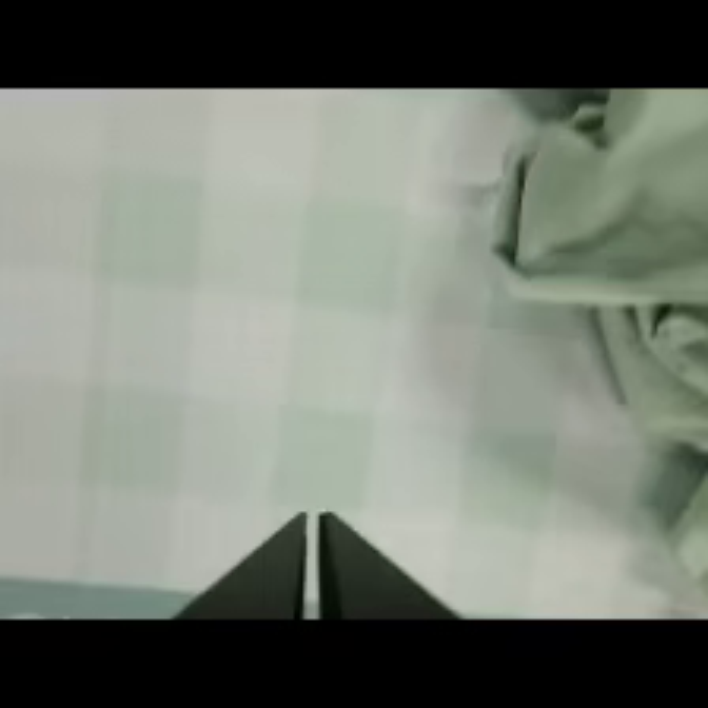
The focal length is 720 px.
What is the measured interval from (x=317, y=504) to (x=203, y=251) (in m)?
0.120

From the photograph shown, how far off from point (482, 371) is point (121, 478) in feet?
0.535

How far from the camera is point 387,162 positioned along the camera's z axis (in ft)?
0.975

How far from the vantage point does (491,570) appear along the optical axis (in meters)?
0.336

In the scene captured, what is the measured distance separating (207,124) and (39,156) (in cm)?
6.6

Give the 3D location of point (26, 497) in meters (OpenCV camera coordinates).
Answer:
(-0.118, 0.044, 0.304)

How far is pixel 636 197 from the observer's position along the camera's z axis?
29.8 cm

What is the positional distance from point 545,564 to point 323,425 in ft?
0.411

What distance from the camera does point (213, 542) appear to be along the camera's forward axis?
31.8 cm

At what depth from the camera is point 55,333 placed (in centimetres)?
29.4

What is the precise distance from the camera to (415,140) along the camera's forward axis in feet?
0.973

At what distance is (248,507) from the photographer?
31.7cm

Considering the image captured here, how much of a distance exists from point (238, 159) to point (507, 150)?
11.2 centimetres

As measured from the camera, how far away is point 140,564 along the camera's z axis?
31.5 cm

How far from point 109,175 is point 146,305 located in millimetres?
52

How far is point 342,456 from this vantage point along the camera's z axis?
318 mm

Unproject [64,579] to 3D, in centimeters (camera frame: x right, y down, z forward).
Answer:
(-10.4, 8.0, 31.2)

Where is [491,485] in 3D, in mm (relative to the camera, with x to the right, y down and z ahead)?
(84, 42, 329)
